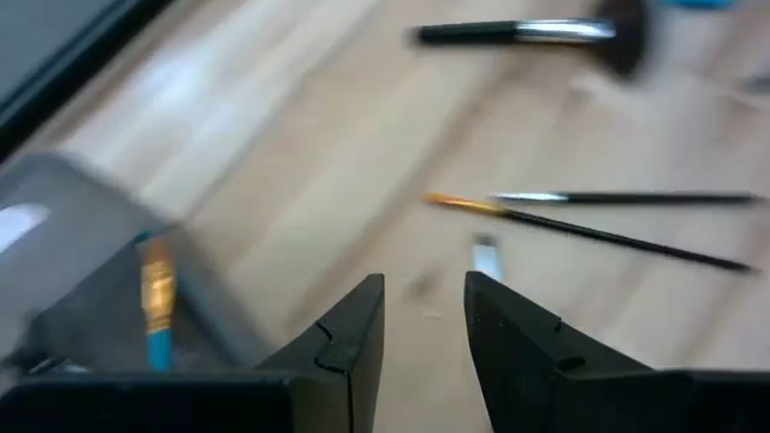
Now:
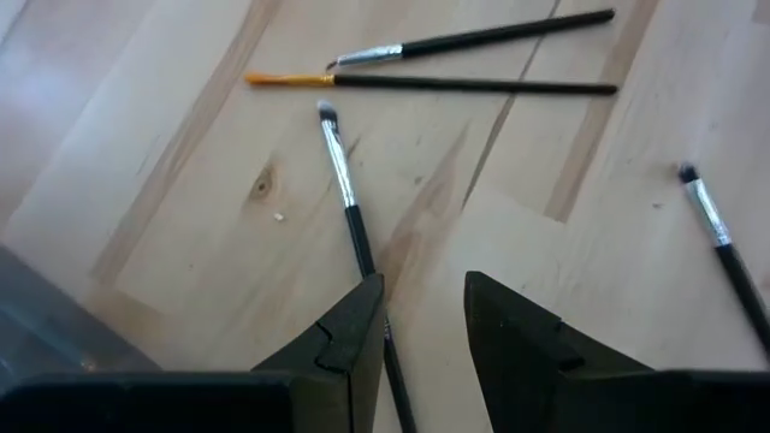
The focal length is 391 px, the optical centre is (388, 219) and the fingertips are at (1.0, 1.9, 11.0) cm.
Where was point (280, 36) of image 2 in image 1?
[458, 166]
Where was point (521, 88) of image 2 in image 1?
[657, 249]
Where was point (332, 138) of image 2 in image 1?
[486, 260]
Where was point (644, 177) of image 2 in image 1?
out of view
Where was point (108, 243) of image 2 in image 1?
[290, 313]
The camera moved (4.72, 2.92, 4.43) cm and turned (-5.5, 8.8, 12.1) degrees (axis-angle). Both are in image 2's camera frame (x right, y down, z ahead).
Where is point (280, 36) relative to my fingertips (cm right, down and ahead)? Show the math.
Match in image 1: (458, 166)
Lens distortion: small
With the camera's turn undone = (458, 166) rotated by (5.5, -8.8, -12.1) degrees = (382, 121)
Disparity in x = 382 - 280 = 102 px
Pixels from centre = 382 - 388 = -6 px
Depth = (focal length * move right - pixels from centre * move ahead) / disparity = (391 * 4.72 - (-6) * 4.43) / 102 = (1845.52 - (-26.58)) / 102 = 1872.1 / 102 = 18.4 cm
Right of the camera = (x - centre x) * depth / focal length = (280 - 388) * 18.4 / 391 = -5.1 cm
Down from the camera = (y - centre y) * depth / focal length = (36 - 219) * 18.4 / 391 = -8.6 cm
From the fingertips = (right, down, depth) - fingertips = (-5.1, -8.6, 18.4) - (1.0, 1.9, 11.0) = (-6.1, -10.5, 7.4) cm
If I closed now, would that point be between the fingertips? no
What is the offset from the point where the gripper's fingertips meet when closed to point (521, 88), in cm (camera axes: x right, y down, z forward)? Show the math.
Match in image 1: (657, 249)
Lens distortion: small
With the camera's turn undone = (657, 249) rotated by (5.5, -8.8, -12.1) degrees = (574, 164)
Disparity in y = 164 - 88 = 76 px
Pixels from centre = 164 - 219 = -55 px
Depth = (focal length * move down - pixels from centre * move ahead) / disparity = (391 * 2.92 - (-55) * 4.43) / 76 = (1141.72 - (-243.65)) / 76 = 1385.37 / 76 = 18.2 cm
Right of the camera = (x - centre x) * depth / focal length = (521 - 388) * 18.2 / 391 = 6.2 cm
Down from the camera = (y - centre y) * depth / focal length = (88 - 219) * 18.2 / 391 = -6.1 cm
From the fingertips = (right, down, depth) - fingertips = (6.2, -6.1, 18.2) - (1.0, 1.9, 11.0) = (5.2, -8.0, 7.2) cm
If I closed now, would that point be between the fingertips? no
